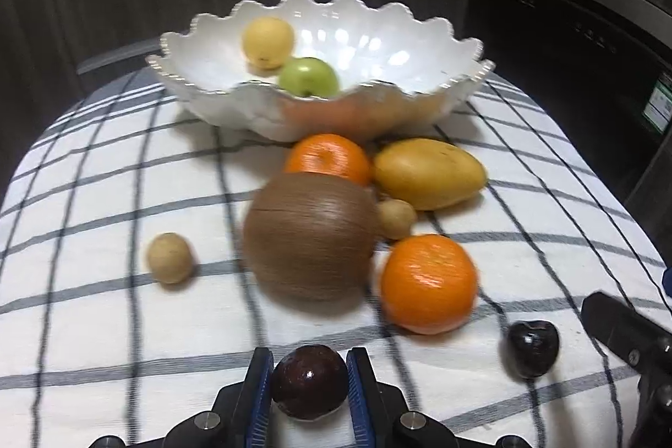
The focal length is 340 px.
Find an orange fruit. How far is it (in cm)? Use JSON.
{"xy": [427, 278], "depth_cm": 13.1}
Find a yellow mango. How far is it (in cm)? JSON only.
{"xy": [430, 174], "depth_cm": 17.4}
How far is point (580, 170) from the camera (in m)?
0.235
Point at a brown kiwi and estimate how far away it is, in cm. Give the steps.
Pixel: (311, 227)
Opposite edges: (244, 224), (374, 247)
Apparent span = √((374 - 244)² + (247 - 224)²) = 132 px
Actual span ≈ 5.5 cm
Depth = focal length · actual span / apparent span = 340 · 5.5 / 132 = 14.2 cm
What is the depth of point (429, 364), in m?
0.142
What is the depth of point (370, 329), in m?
0.153
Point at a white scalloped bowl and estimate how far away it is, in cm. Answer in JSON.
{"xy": [403, 70], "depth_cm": 29.4}
